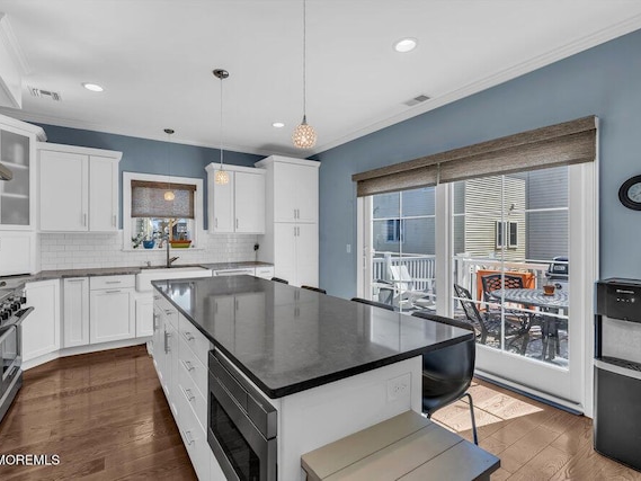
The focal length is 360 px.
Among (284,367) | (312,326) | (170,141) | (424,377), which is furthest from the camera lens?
(170,141)

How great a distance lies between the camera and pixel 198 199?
5.14 m

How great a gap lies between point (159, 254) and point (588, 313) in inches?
186

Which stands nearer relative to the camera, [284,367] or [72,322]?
[284,367]

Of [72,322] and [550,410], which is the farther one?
[72,322]

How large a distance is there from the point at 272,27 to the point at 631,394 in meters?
3.15

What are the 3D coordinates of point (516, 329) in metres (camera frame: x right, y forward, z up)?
(1.67, 3.13, -0.76)

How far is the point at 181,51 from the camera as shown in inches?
107

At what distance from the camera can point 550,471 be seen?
2074mm

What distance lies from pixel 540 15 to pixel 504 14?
23cm

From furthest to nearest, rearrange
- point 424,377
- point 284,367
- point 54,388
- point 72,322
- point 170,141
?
point 170,141 → point 72,322 → point 54,388 → point 424,377 → point 284,367

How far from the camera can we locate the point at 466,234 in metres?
3.49

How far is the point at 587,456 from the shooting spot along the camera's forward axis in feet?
7.24

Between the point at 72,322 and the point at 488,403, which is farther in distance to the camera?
the point at 72,322

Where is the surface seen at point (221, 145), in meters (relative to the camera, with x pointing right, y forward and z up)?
(-1.46, 5.24, 1.39)

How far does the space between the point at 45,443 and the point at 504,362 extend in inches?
138

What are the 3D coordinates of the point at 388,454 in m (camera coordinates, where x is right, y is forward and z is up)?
(0.21, 1.13, -0.67)

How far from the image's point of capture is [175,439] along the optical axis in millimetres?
2367

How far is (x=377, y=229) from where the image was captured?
15.0ft

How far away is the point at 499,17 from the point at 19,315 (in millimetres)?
4108

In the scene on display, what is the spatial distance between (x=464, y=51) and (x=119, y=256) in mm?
4467

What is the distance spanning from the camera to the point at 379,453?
1.13 m

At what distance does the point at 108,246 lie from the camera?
4.53m
